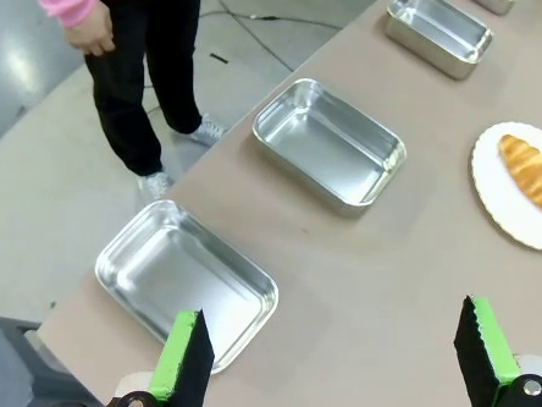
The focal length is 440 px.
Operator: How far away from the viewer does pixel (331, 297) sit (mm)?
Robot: That's 519 mm.
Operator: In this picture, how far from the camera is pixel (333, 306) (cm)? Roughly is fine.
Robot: Its depth is about 51 cm.
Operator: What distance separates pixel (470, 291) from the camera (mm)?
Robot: I'd estimate 534 mm.
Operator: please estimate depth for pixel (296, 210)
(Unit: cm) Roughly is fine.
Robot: Its depth is about 56 cm.
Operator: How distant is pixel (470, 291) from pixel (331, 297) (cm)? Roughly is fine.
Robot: approx 19 cm
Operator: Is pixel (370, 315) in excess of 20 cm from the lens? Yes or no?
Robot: yes
